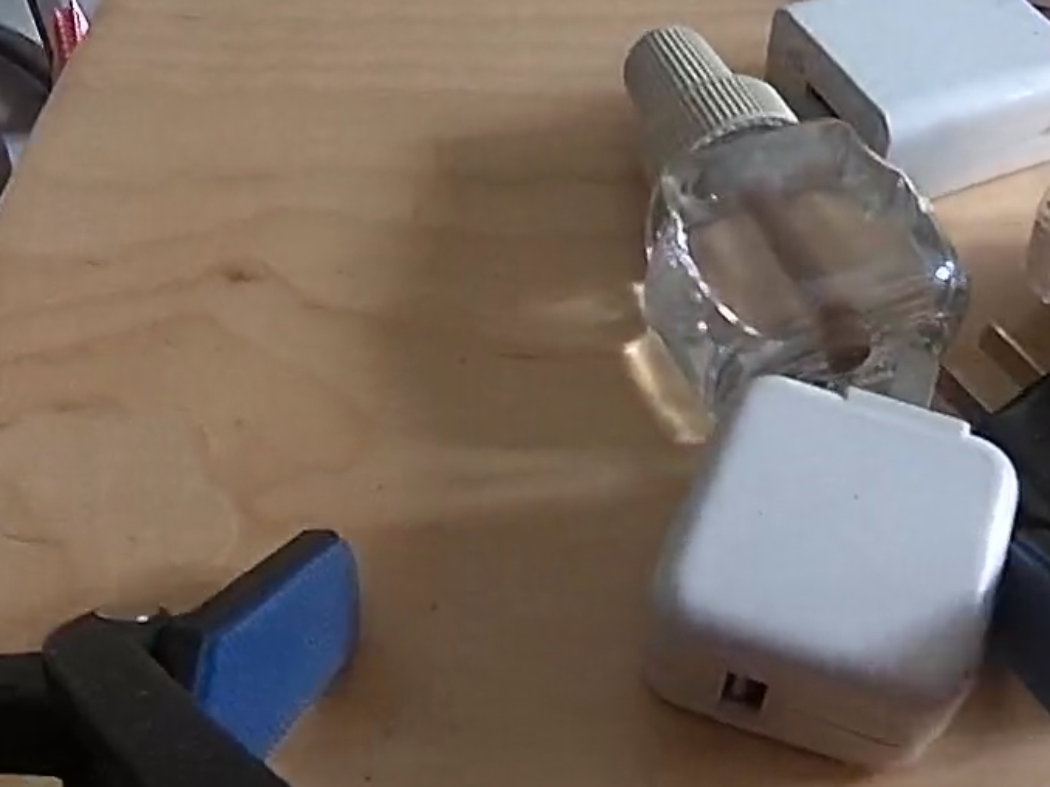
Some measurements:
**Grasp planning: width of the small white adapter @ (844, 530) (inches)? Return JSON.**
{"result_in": 1.5}

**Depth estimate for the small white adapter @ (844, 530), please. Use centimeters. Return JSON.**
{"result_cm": 13.7}

